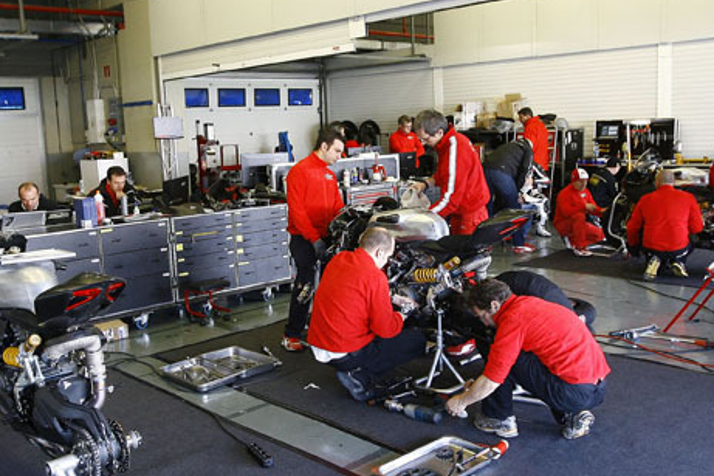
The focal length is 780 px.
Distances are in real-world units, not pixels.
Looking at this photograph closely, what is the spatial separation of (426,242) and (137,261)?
106 inches

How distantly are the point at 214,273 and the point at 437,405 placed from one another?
3.03 metres

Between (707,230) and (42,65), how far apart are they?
10.2m

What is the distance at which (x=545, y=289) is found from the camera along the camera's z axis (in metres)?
4.39

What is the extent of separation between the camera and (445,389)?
4705 millimetres

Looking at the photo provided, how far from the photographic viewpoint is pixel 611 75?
1114 cm

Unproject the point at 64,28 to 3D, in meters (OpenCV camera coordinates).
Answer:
(-4.13, -2.94, 11.08)

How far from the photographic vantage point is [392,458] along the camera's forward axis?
3825 mm

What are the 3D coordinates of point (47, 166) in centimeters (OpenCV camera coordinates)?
(-521, -119, 1303)

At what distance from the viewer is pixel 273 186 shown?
325 inches

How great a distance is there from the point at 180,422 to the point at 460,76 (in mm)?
9519

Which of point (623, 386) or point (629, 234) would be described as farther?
point (629, 234)

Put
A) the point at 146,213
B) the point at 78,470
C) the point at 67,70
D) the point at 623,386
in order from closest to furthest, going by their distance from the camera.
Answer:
the point at 78,470, the point at 623,386, the point at 146,213, the point at 67,70

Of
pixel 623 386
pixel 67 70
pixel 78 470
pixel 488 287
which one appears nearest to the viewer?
pixel 78 470

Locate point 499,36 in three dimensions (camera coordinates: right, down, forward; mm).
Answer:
(2117, -2992, 12070)

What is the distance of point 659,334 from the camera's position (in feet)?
19.0

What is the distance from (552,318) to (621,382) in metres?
1.30

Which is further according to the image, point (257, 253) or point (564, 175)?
point (564, 175)

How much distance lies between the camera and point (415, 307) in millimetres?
4806

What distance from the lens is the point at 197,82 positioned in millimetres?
12320

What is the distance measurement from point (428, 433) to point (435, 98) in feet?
31.6

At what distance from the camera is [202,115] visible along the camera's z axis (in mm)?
12547

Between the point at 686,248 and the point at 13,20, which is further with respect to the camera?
the point at 13,20
